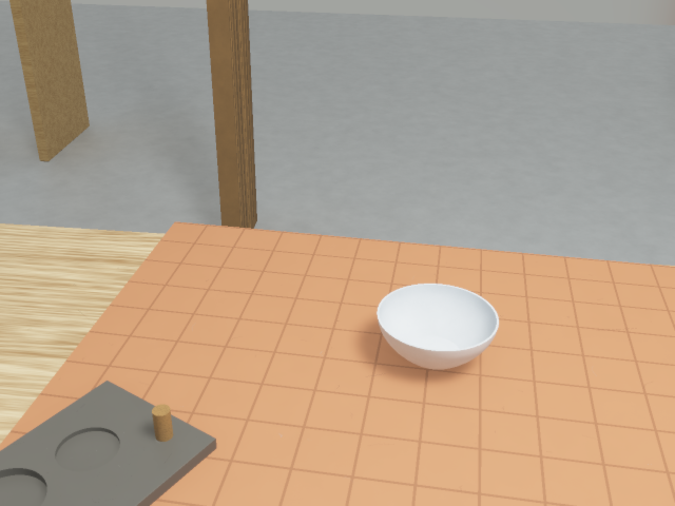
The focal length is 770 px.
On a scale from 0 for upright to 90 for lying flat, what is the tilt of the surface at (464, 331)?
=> 45°
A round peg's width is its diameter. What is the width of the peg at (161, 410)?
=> 1.2cm
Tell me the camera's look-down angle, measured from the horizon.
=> 29°
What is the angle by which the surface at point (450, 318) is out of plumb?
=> 42°
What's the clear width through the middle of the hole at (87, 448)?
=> 4.3cm
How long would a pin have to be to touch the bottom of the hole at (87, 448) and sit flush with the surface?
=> 0.4cm
